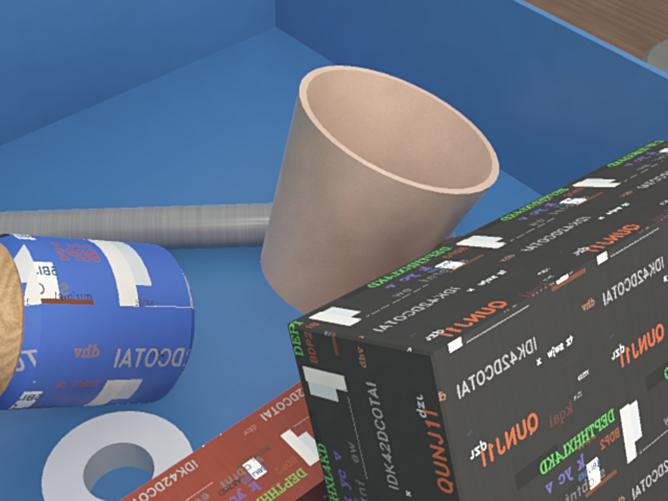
the cup @ (358, 203) distance from lens: 388 mm.
the point at (203, 474) depth: 375 mm.
the point at (89, 138) camera distance: 677 mm.
nearer item, the point at (171, 43) vs the point at (280, 328): The point at (280, 328).
